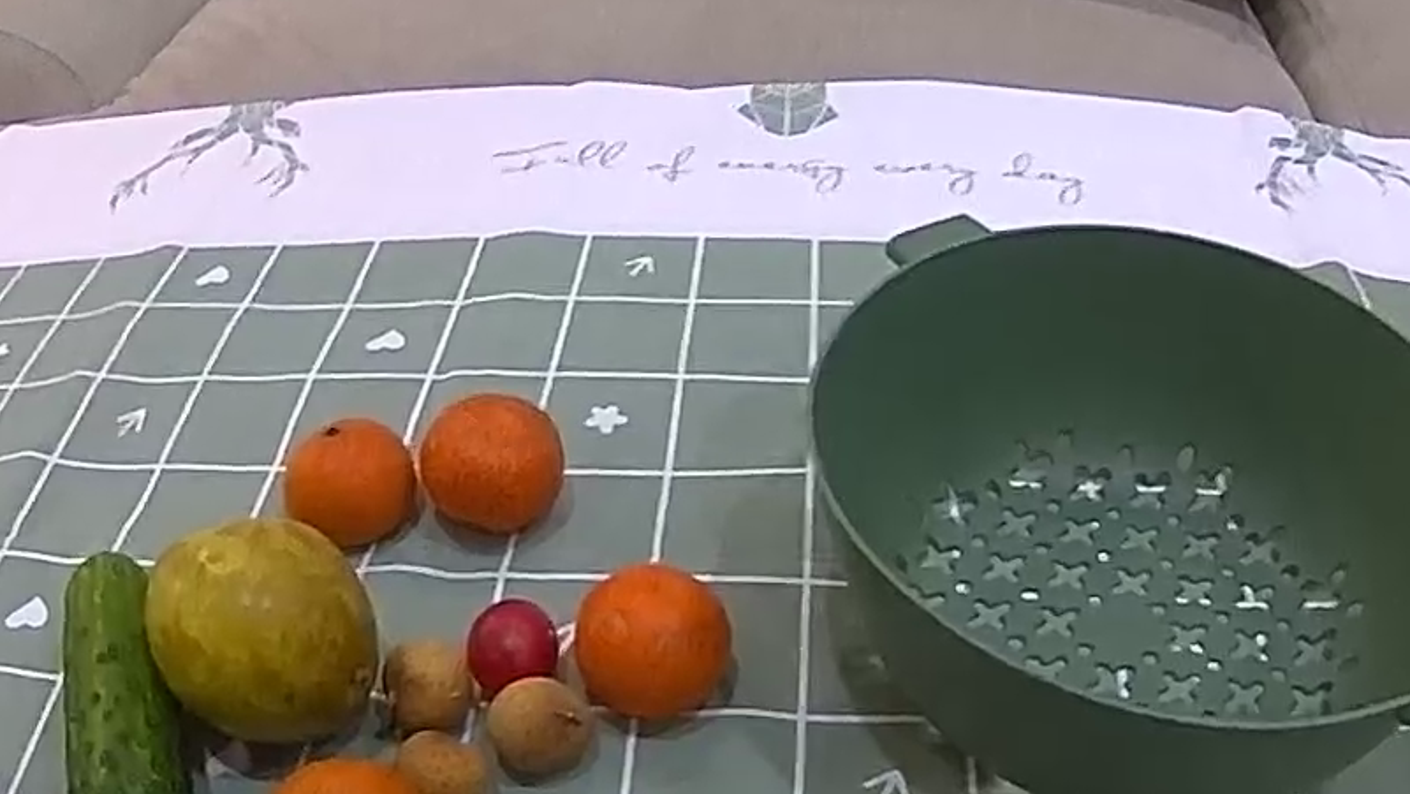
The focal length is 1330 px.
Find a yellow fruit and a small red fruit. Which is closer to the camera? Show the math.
Yellow fruit: at (261, 613), depth: about 32.9 cm
Small red fruit: at (514, 645), depth: about 36.6 cm
Compare the depths: 32.9 < 36.6
Answer: yellow fruit
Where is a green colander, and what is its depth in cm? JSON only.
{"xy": [1169, 527], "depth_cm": 41.0}
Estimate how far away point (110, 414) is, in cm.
47.7
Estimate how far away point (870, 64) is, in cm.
64.7
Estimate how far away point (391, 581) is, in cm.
40.9
